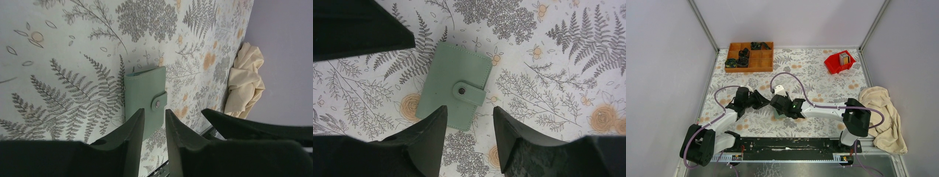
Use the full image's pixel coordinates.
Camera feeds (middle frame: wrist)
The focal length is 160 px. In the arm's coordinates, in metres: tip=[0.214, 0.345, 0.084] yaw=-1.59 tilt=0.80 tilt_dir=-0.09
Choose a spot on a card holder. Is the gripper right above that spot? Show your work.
Card holder: pixel (448, 77)
Spot straight below the gripper: (467, 100)
Error right in the image: about -0.025 m
Error up in the image: about 0.031 m
Image right, in the arm's axes = (cos(yaw), sin(yaw)) = (cos(-1.59), sin(-1.59)) = (-0.019, -1.000)
Image up, in the arm's axes = (-sin(yaw), cos(yaw)) = (1.000, -0.019)
Move = error right * image right + error up * image up = -0.025 * (-0.019, -1.000) + 0.031 * (1.000, -0.019) = (0.031, 0.024) m
New position = tip + move = (0.214, 0.345) + (0.031, 0.024) = (0.245, 0.369) m
Length of the move = sqrt(0.031^2 + 0.024^2) = 0.039 m
Lined up (within 0.02 m)? 0.039 >= 0.02, so no
